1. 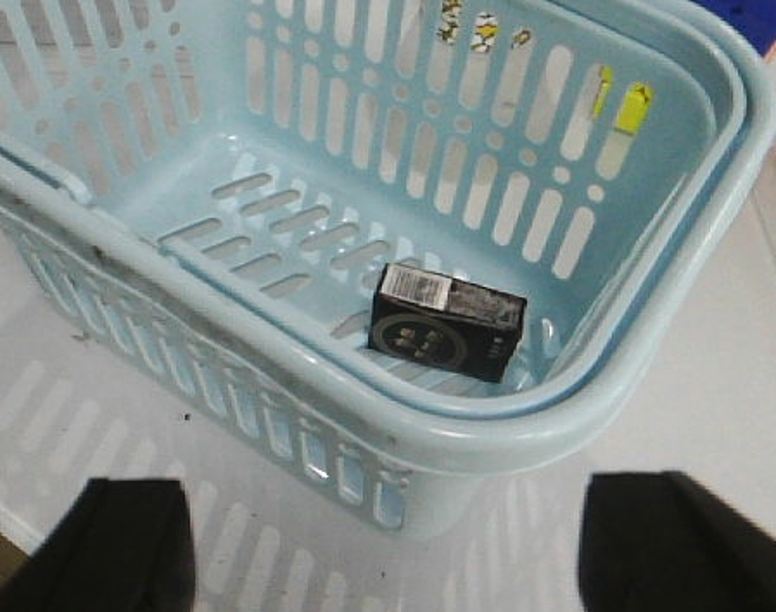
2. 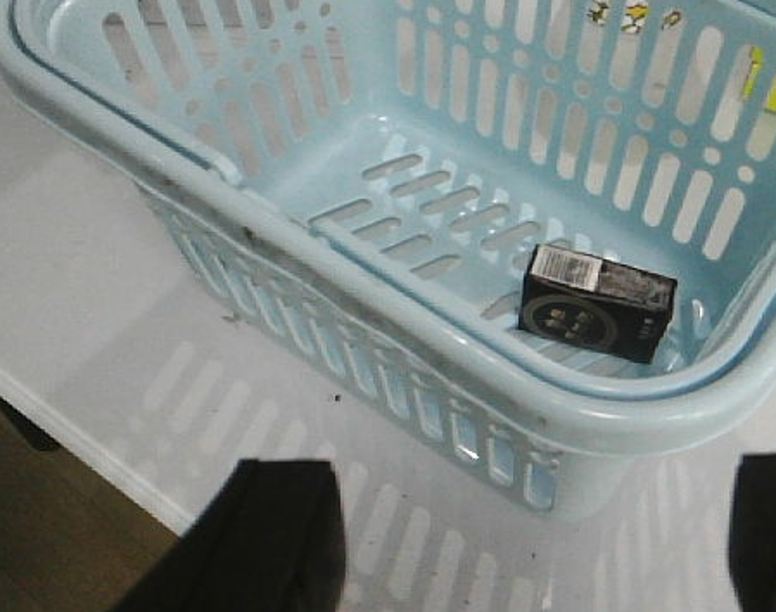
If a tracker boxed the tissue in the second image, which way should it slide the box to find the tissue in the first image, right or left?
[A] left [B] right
A

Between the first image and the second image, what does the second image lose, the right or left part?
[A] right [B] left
A

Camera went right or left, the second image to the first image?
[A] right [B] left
A

